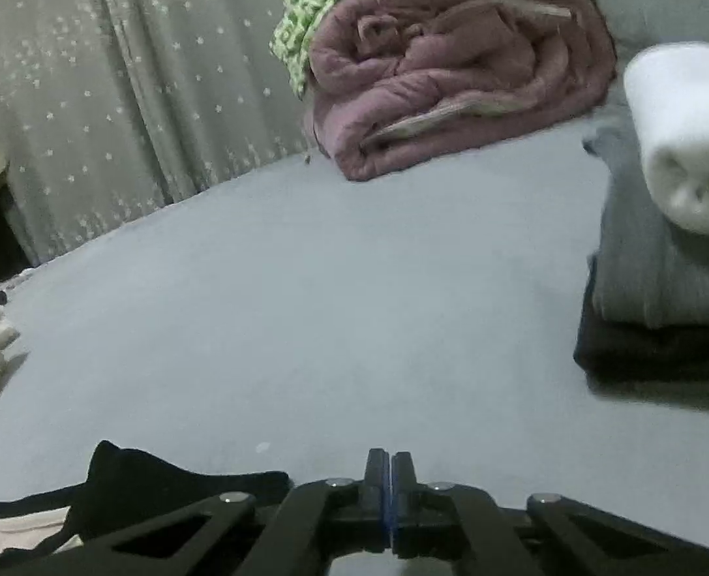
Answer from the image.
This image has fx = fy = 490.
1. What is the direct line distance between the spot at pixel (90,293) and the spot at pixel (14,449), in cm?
Roughly 36.3 cm in a straight line.
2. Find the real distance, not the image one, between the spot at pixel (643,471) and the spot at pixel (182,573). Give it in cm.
About 14.0 cm.
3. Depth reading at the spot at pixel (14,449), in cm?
Approximately 24.9 cm.
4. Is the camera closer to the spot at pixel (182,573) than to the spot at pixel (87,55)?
Yes.
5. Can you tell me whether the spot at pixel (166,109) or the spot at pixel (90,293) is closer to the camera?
Closer: the spot at pixel (90,293)
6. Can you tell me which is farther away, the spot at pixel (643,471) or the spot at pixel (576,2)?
It would be the spot at pixel (576,2).
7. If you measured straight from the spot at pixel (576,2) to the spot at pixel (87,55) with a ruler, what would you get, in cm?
approx 172.6 cm
